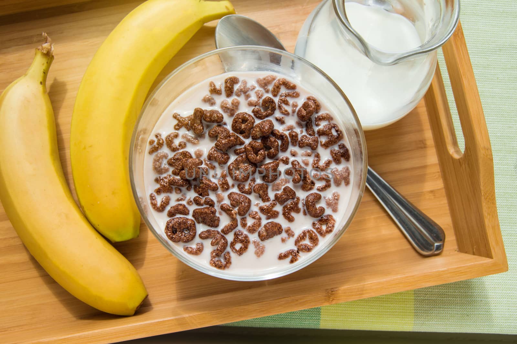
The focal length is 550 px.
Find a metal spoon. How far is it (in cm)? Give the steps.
Position in the image: (376, 184)
Edges: (227, 16), (438, 252)
Size in the image = sqrt((438 - 227)^2 + (252 - 16)^2) = 317 px
Actual size: about 20.2 cm
Depth = focal length * actual size / size in the image = 550 * 20.2 / 317 = 35.0 cm
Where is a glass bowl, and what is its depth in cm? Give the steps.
Position in the image: (247, 64)
Edges: (133, 131), (365, 143)
Size in the image = sqrt((365 - 133)^2 + (143 - 131)^2) = 232 px
Actual size: about 13.5 cm
Depth = focal length * actual size / size in the image = 550 * 13.5 / 232 = 32.0 cm
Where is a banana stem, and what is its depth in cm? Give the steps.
Position in the image: (42, 61)
Edges: (36, 80), (48, 37)
Size in the image = sqrt((48 - 36)^2 + (80 - 37)^2) = 45 px
Actual size: about 2.8 cm
Depth = focal length * actual size / size in the image = 550 * 2.8 / 45 = 34.2 cm
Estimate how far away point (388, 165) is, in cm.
36.2
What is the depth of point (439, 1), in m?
0.297
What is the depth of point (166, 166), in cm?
30.6
